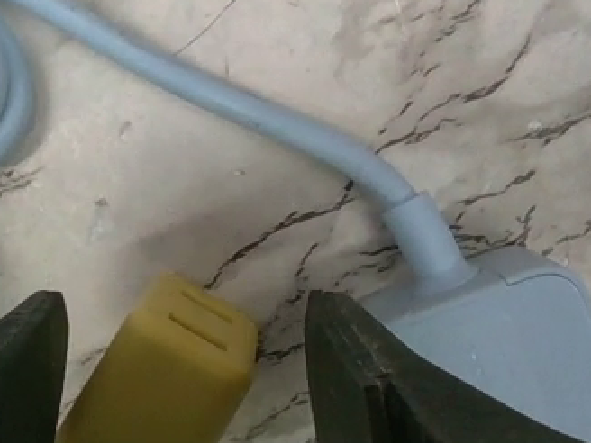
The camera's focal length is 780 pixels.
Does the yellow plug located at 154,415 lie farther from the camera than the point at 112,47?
Nope.
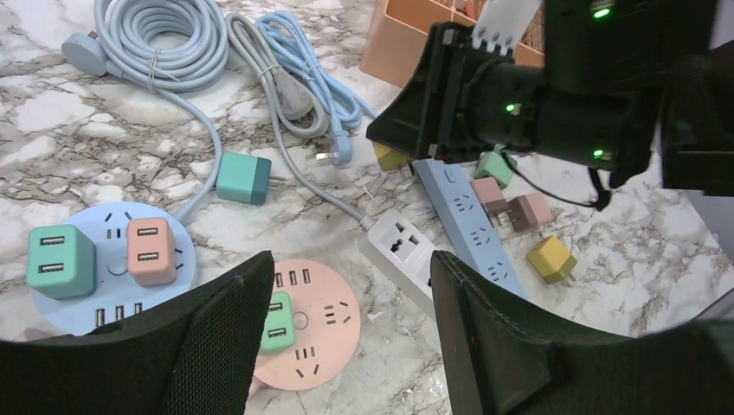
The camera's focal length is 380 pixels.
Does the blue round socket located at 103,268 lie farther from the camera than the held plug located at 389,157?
Nope.
